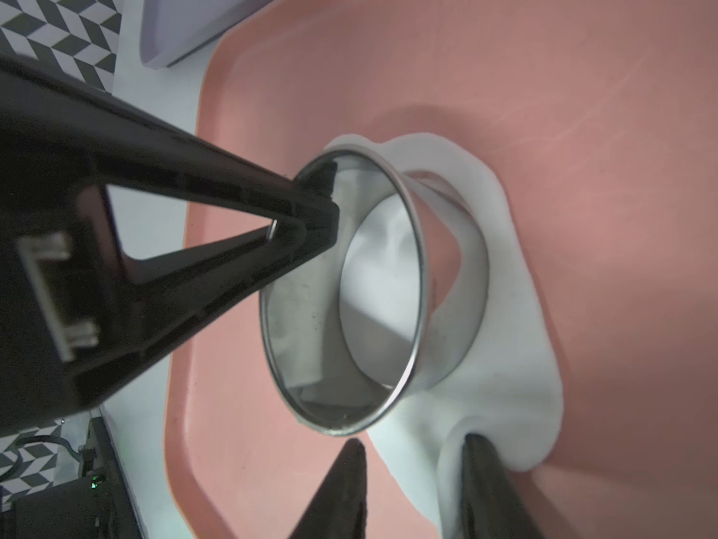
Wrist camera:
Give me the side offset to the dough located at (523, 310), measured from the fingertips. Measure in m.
Approximately 0.032 metres to the right.
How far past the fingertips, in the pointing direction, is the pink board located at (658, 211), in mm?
The pink board located at (658, 211): 8 millimetres.
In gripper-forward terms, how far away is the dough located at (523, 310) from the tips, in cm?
1.1 centimetres forward.
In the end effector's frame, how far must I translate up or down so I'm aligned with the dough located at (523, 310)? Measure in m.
The gripper's vertical error to the dough located at (523, 310), expressed in its own frame, is 0.037 metres up.
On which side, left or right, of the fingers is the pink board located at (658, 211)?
The answer is right.
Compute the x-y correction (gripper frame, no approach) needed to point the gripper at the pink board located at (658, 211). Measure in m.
Go 0.055 metres to the right and 0.065 metres up.
